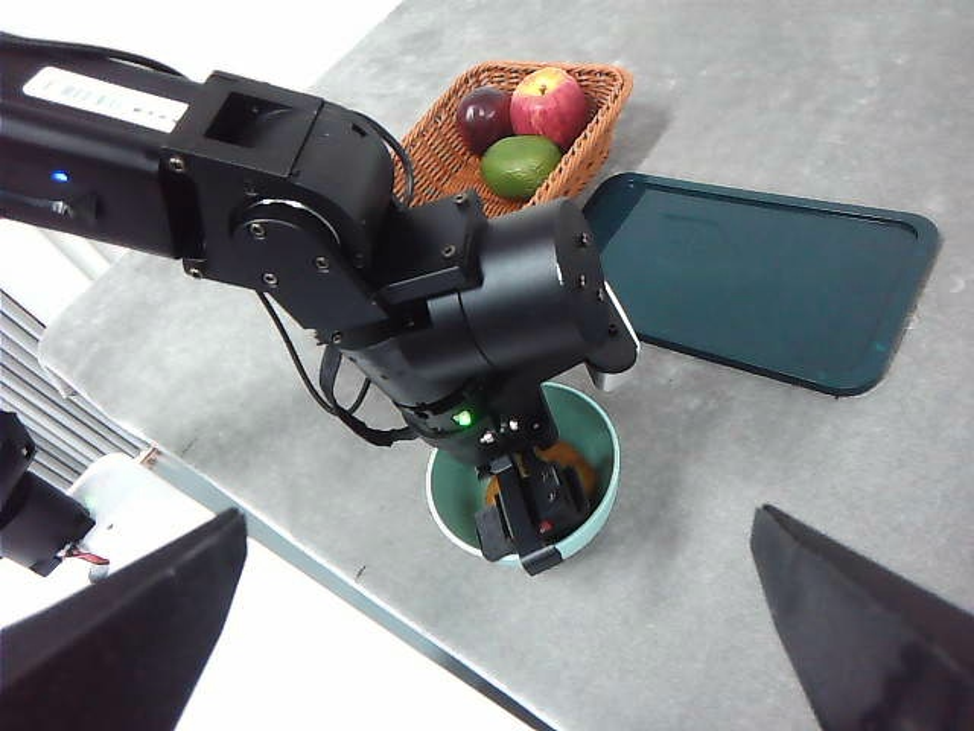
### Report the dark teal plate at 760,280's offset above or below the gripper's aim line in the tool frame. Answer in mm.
Down 53 millimetres

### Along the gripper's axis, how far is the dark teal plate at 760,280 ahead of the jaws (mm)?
385 millimetres

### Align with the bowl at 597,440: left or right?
Right

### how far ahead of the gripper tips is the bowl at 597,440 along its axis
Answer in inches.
10.8 inches

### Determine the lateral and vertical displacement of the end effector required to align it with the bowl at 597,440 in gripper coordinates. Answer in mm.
Right 60 millimetres / down 126 millimetres

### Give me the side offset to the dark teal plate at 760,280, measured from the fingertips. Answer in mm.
Right 190 millimetres

